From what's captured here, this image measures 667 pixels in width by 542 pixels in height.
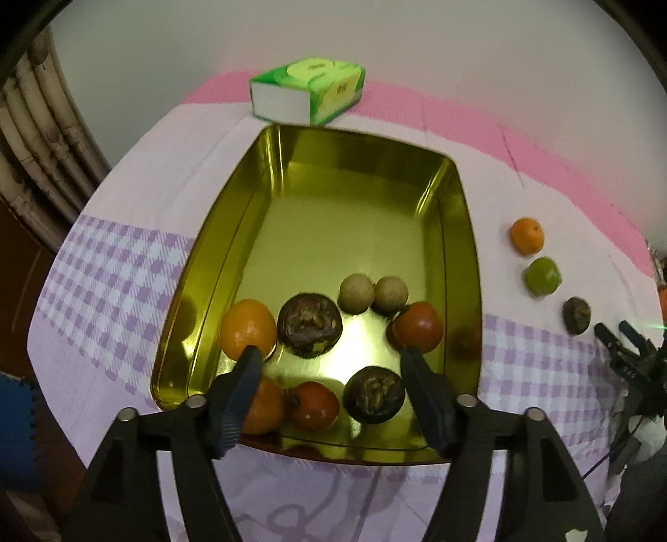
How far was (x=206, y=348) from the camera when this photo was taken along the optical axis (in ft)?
0.527

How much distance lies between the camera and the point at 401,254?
204 millimetres

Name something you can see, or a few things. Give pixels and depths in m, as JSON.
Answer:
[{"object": "gold tin tray", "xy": [367, 175], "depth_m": 0.237}, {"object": "green tissue box", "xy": [309, 90], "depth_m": 0.218}]

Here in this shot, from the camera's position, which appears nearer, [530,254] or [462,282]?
[462,282]

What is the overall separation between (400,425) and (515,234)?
21.6cm

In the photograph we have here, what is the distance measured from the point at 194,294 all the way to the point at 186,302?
10 mm

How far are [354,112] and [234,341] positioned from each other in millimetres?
329

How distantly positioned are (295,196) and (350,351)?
5.51 inches

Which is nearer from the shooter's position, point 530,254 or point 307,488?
point 307,488

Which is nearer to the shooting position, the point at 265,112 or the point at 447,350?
the point at 447,350

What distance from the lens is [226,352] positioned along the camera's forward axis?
140 mm

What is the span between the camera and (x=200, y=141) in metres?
0.257

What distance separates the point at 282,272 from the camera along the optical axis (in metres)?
0.190

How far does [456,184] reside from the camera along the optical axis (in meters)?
0.185

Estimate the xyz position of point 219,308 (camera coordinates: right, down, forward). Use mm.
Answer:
(-81, 18, 173)

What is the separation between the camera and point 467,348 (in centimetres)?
14.0

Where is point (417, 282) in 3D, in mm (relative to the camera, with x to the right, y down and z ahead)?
(67, -1, 195)

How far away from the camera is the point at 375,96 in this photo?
0.331m
